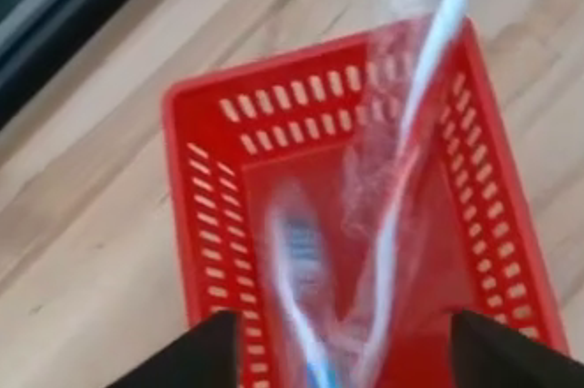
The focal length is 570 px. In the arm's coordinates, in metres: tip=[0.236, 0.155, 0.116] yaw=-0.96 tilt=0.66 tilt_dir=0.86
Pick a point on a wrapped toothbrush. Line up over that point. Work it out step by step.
Wrapped toothbrush: at (320, 360)
Where the gripper would land: (376, 369)
Gap right in the image ≈ -0.018 m
Gap up in the image ≈ 0.003 m
Image right, in the arm's axes = (cos(yaw), sin(yaw)) = (cos(-0.96), sin(-0.96)) = (0.574, -0.819)
Image up, in the arm's axes = (-sin(yaw), cos(yaw)) = (0.819, 0.574)
Move = gap right × image right + gap up × image up = -0.018 × (0.574, -0.819) + 0.003 × (0.819, 0.574) = (-0.008, 0.016) m
Goal = tip + move = (0.236, 0.155) + (-0.008, 0.016) = (0.228, 0.171) m
Distance to move = √((-0.008)² + 0.016²) = 0.018 m
Lined up to begin with (within 0.02 m)? 0.018 < 0.02, so yes
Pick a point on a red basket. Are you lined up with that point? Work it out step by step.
Red basket: at (194, 113)
Where the gripper would land: (376, 369)
Gap right in the image ≈ -0.063 m
Gap up in the image ≈ 0.094 m
Image right, in the arm's axes = (cos(yaw), sin(yaw)) = (cos(-0.96), sin(-0.96)) = (0.574, -0.819)
Image up, in the arm's axes = (-sin(yaw), cos(yaw)) = (0.819, 0.574)
Move = gap right × image right + gap up × image up = -0.063 × (0.574, -0.819) + 0.094 × (0.819, 0.574) = (0.041, 0.106) m
Goal = tip + move = (0.236, 0.155) + (0.041, 0.106) = (0.277, 0.261) m
Distance to move = √(0.041² + 0.106²) = 0.114 m
Lined up (within 0.02 m)? 0.114 ≥ 0.02, so no
